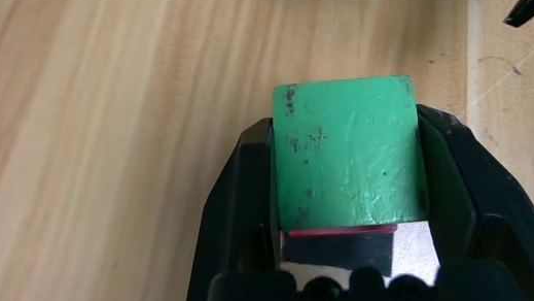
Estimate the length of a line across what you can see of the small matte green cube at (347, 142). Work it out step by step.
Actual span: about 4.2 cm
Edge pixels: (343, 81), (354, 225)
Apparent span = sqrt((354 - 343)^2 + (225 - 81)^2) = 144 px
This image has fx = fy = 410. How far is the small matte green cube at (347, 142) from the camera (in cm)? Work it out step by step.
Depth = focal length * actual span / apparent span = 410 * 4.2 / 144 = 12.0 cm
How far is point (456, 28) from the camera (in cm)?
22.3
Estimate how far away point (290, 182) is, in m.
0.115
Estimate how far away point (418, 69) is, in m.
0.215
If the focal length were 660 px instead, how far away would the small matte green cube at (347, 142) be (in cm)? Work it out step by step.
Depth = focal length * actual span / apparent span = 660 * 4.2 / 144 = 19.2 cm
